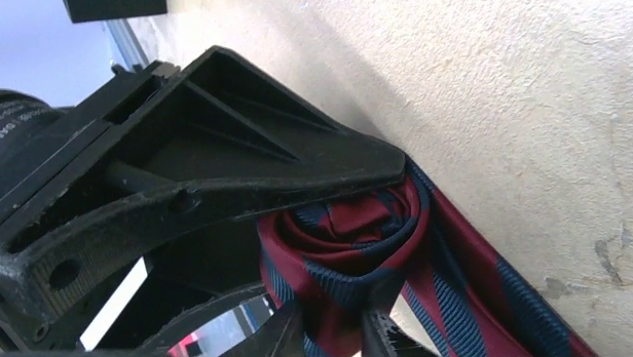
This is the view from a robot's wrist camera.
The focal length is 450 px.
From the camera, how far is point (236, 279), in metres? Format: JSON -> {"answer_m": 0.165}
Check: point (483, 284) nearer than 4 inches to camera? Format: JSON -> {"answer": false}
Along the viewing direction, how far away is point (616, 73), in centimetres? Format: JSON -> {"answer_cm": 9.5}
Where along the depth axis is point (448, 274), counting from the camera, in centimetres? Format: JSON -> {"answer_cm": 15.2}
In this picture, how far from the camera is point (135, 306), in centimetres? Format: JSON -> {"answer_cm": 14.9}
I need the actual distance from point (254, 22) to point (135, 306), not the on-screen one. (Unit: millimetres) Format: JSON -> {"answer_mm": 167}
